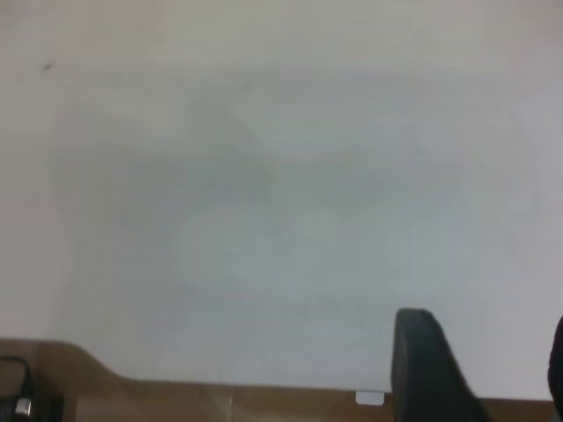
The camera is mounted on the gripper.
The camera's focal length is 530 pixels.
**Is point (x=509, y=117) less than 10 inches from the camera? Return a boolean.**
false

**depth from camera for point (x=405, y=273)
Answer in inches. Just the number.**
16.5

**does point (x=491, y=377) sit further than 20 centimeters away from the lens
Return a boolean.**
true

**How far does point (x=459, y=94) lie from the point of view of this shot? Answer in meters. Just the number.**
0.471

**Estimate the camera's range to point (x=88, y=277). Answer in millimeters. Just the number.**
428

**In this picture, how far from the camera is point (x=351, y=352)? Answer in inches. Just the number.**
15.7

